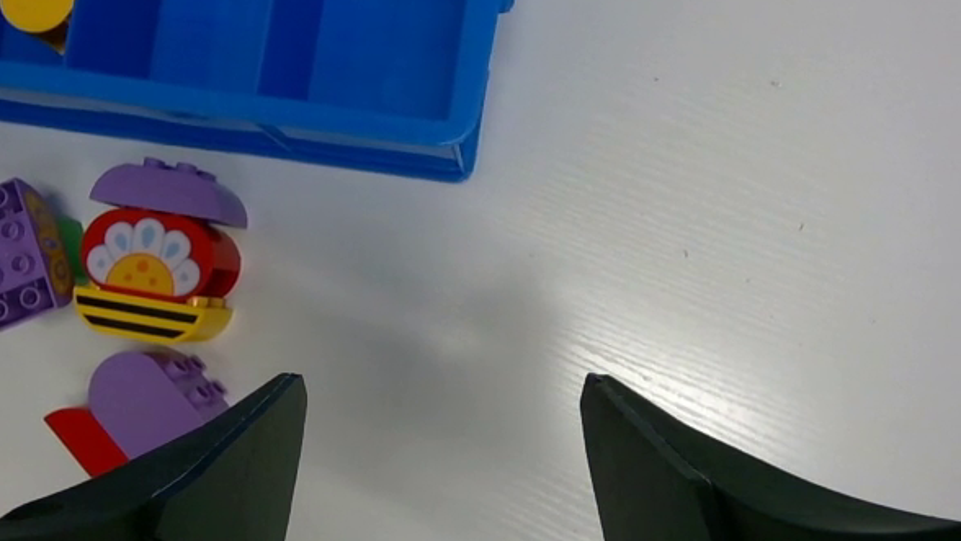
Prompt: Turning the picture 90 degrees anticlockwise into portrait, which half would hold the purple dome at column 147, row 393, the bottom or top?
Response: bottom

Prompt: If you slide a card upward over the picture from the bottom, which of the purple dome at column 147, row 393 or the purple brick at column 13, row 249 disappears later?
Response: the purple brick

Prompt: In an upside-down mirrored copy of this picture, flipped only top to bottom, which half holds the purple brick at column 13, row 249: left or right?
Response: left

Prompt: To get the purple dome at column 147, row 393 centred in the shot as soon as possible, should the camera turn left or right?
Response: left

